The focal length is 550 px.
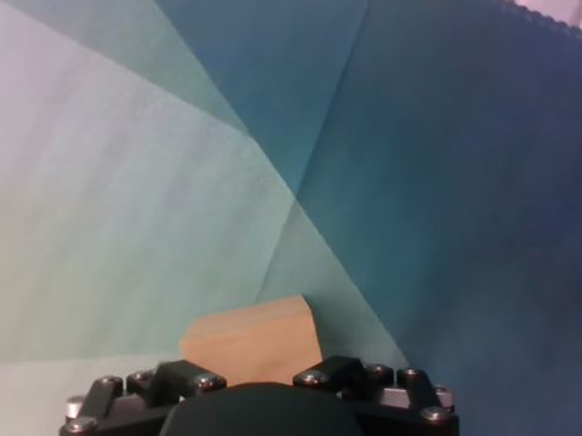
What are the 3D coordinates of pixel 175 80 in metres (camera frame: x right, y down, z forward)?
(-0.063, -0.074, 0.293)

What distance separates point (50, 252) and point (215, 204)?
0.300 feet

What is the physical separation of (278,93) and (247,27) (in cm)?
4.0

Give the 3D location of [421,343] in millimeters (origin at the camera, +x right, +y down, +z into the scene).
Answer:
(70, 68, 301)

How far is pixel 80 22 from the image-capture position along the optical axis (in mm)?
290

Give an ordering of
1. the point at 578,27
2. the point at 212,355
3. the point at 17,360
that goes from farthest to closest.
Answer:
the point at 578,27, the point at 17,360, the point at 212,355

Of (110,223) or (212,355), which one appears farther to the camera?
(110,223)

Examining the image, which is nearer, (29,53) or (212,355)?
(212,355)

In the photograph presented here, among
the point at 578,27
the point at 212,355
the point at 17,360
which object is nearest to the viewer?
the point at 212,355

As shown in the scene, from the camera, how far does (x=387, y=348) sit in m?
0.300

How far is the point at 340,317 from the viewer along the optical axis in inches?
11.74

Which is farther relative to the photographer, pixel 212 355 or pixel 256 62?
pixel 256 62

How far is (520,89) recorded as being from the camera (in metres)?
0.305

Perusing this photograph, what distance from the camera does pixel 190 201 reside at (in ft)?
0.962

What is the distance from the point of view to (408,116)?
301 mm

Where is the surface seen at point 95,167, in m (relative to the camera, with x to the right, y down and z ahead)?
(-0.105, -0.027, 0.290)

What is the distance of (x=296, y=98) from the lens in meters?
0.297

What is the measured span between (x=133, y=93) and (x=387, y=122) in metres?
0.138

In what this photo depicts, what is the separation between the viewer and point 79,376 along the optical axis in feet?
0.949

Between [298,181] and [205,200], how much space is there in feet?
0.169

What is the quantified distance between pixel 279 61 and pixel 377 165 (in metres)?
0.078

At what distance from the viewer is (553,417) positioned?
1.002 feet

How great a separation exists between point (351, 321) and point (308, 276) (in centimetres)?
3.3
